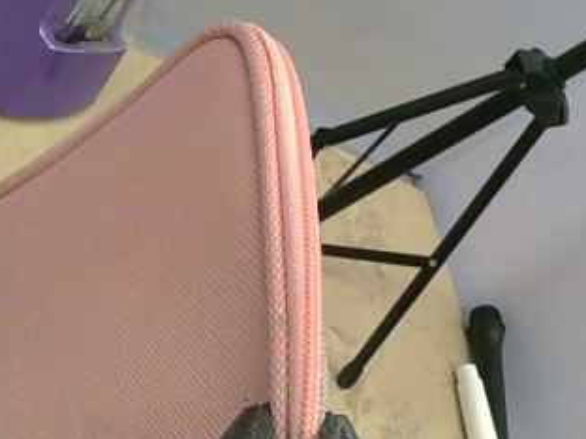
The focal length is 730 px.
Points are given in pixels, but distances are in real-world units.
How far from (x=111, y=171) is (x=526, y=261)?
2.686 ft

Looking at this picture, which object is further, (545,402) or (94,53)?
(545,402)

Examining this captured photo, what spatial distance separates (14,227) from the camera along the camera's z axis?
0.230 metres

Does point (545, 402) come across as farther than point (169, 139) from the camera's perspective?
Yes

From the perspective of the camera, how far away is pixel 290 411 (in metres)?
0.130

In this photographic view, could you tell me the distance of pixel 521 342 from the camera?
915 millimetres

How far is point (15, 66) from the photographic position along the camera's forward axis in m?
0.515

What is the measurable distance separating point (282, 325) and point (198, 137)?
0.064m

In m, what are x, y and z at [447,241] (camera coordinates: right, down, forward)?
(0.129, 0.019, 0.605)

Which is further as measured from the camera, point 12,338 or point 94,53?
point 94,53

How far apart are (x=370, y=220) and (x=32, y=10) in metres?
0.490

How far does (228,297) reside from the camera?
0.517ft

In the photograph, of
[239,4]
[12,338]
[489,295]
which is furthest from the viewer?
[489,295]

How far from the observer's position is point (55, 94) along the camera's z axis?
545mm

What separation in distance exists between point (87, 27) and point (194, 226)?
0.392m

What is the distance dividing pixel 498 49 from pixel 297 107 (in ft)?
2.438

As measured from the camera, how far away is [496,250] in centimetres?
97.2

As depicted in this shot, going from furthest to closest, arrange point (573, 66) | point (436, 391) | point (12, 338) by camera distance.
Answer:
1. point (436, 391)
2. point (573, 66)
3. point (12, 338)

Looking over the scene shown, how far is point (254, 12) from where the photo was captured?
75.0cm

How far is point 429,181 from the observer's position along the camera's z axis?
3.519 ft

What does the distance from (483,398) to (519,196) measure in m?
0.289

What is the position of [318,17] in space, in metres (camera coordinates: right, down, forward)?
(0.027, -0.203, 0.772)

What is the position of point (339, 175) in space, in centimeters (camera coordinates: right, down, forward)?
(5.6, -5.1, 88.1)
